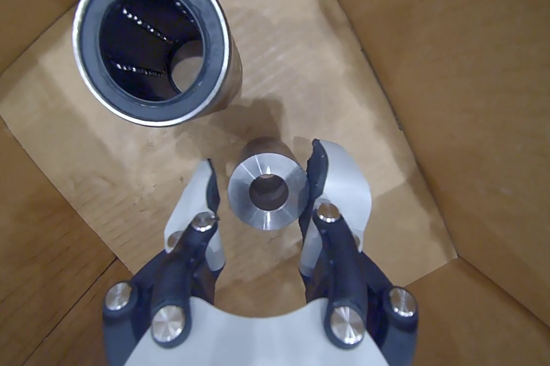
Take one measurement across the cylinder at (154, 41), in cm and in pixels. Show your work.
True size ~ 5.0 cm
Edges: (78, 68), (225, 17)
Size in the image = sqrt((225 - 78)**2 + (68 - 17)**2) = 156 px
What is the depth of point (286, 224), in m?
0.107
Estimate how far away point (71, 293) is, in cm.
12.9
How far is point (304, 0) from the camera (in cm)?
13.1
